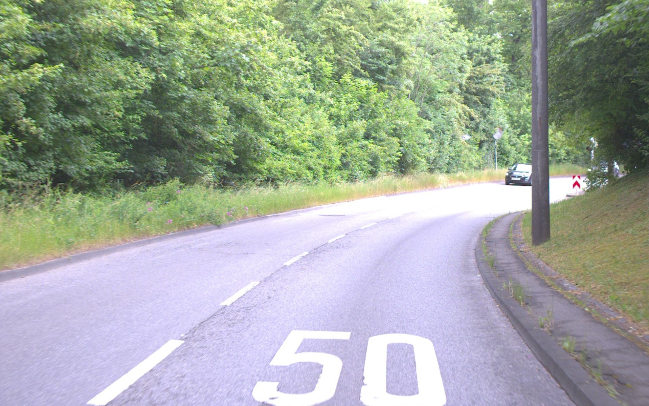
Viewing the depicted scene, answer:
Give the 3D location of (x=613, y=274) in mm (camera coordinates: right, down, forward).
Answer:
(3960, 974, 15914)

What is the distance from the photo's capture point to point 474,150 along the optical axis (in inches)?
2879

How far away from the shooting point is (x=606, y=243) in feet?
65.4

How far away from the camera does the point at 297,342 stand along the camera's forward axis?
11.3m

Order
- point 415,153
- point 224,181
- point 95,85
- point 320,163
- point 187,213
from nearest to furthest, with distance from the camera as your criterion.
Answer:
point 95,85, point 187,213, point 224,181, point 320,163, point 415,153

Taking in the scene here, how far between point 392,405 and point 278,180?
117ft

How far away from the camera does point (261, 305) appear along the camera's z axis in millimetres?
14496

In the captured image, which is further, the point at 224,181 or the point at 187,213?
the point at 224,181

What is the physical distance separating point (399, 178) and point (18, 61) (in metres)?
37.2

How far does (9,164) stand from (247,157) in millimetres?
23072

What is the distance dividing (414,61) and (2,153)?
134 feet

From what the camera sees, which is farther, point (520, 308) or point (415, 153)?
point (415, 153)

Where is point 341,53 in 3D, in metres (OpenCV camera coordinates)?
(0.81, -7.01, 54.82)

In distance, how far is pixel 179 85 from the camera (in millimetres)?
28046

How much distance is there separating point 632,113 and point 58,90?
16.4m

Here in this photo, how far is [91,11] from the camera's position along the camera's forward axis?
21274 mm

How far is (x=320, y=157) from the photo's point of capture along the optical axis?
46565 millimetres

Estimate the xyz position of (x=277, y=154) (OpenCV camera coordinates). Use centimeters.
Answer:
(-161, -167, 3985)

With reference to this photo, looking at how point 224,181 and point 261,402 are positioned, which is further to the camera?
point 224,181

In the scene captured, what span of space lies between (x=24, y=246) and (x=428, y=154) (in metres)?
44.6

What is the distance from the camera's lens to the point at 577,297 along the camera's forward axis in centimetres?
1404

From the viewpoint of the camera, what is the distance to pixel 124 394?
8.39 metres

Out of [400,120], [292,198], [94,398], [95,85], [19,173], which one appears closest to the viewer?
[94,398]
